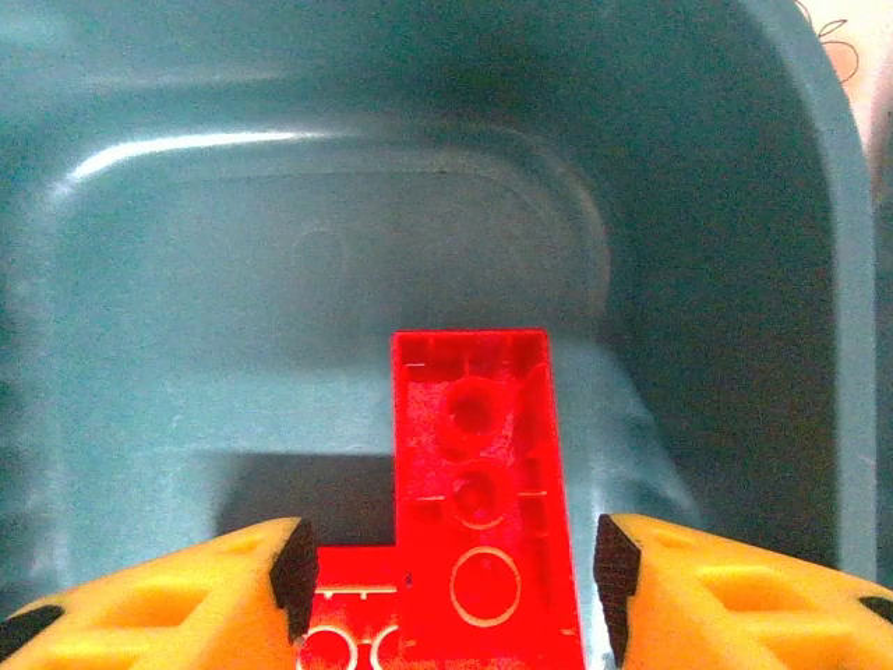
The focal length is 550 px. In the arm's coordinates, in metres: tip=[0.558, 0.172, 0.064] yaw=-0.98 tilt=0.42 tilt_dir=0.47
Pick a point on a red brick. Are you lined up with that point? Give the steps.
Red brick: pixel (482, 489)
Going straight down, the gripper lands at: (456, 535)
Error right in the picture: about 0.005 m
Error up in the picture: about 0.007 m
Picture right, in the arm's axes = (cos(yaw), sin(yaw)) = (cos(-0.98), sin(-0.98)) = (0.557, -0.830)
Picture up, in the arm's axes = (-sin(yaw), cos(yaw)) = (0.830, 0.557)
Move = error right * picture right + error up * picture up = 0.005 * (0.557, -0.830) + 0.007 * (0.830, 0.557) = (0.009, 0.000) m
Target = tip + move = (0.558, 0.172) + (0.009, 0.000) = (0.567, 0.172) m
Length of the move = sqrt(0.009^2 + 0.000^2) = 0.009 m
Lined up (within 0.02 m)? 0.009 < 0.02, so yes
